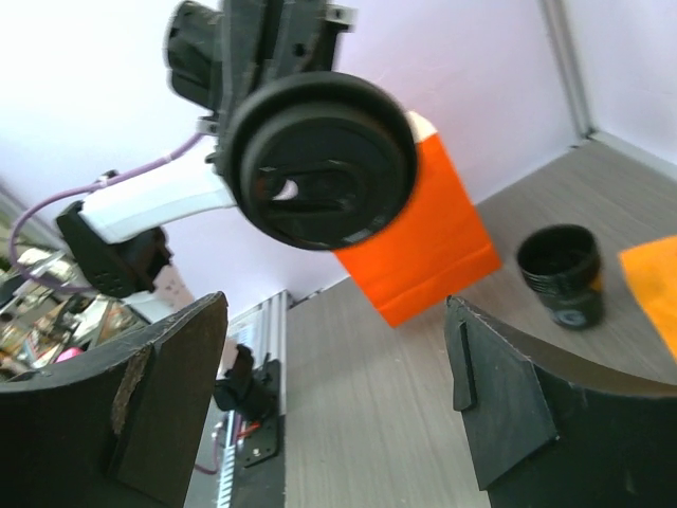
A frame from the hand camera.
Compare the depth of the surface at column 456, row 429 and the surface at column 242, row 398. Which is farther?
the surface at column 242, row 398
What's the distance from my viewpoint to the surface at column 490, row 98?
approx. 78.3 centimeters
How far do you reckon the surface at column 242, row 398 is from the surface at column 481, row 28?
approx. 74.5 centimeters
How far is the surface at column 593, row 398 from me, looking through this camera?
approx. 6.0 centimeters
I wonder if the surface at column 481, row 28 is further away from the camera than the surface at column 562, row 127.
no
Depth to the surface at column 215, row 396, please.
approx. 65.3 centimeters
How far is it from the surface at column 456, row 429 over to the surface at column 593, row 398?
approx. 51.5 centimeters
